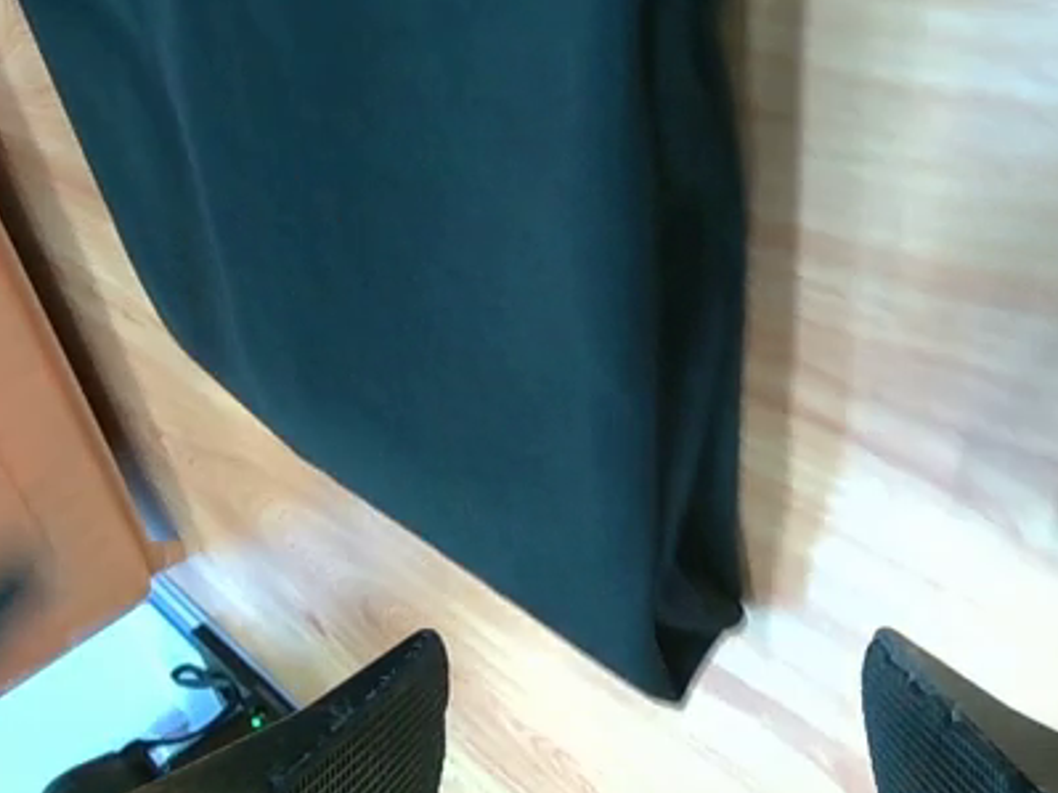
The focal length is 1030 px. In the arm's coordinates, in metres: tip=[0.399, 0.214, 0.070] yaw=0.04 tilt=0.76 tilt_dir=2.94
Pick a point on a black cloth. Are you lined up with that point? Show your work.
Black cloth: pixel (407, 128)
Spot straight below the gripper: (866, 488)
Offset right in the picture: about -0.086 m
Offset up in the picture: about 0.048 m
Picture right, in the arm's axes = (cos(yaw), sin(yaw)) = (cos(0.04), sin(0.04)) = (0.999, 0.040)
Picture up, in the arm's axes = (-sin(yaw), cos(yaw)) = (-0.040, 0.999)
Move = offset right * picture right + offset up * picture up = -0.086 * (0.999, 0.040) + 0.048 * (-0.040, 0.999) = (-0.088, 0.045) m
Goal = tip + move = (0.399, 0.214) + (-0.088, 0.045) = (0.311, 0.259) m
Distance to move = sqrt((-0.088)^2 + 0.045^2) = 0.099 m
Lined up (within 0.02 m)? 0.099 >= 0.02, so no
